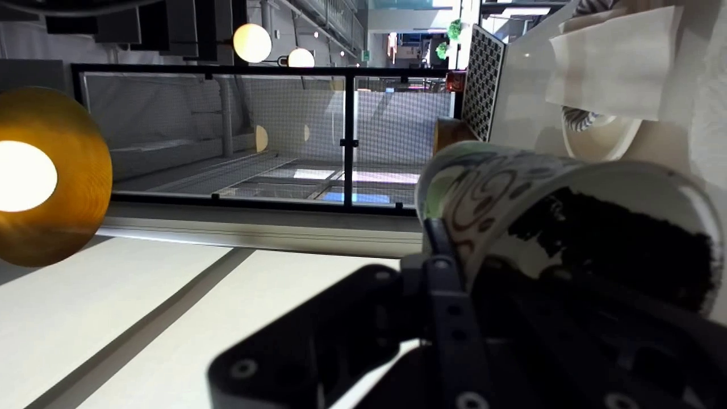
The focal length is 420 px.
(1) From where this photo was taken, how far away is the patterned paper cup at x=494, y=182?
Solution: 14.8 cm
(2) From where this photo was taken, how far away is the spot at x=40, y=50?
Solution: 211.8 cm
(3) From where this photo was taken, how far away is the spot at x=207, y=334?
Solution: 106.0 cm
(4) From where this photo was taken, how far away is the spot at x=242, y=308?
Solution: 118.9 cm
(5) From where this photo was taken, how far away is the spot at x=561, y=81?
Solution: 49.5 cm
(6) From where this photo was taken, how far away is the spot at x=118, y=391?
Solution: 85.7 cm
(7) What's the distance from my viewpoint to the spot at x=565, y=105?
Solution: 49.1 cm
